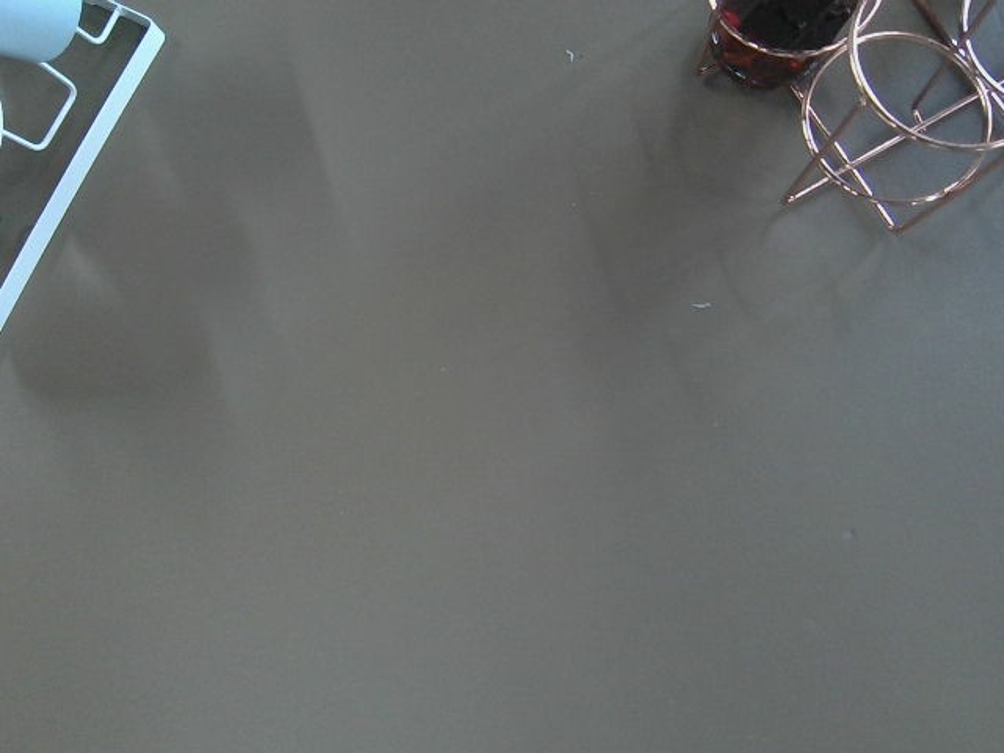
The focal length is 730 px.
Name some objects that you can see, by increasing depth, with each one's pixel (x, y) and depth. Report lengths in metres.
dark red glass jar: [756, 43], 0.363 m
white metal rack: [151, 41], 0.431 m

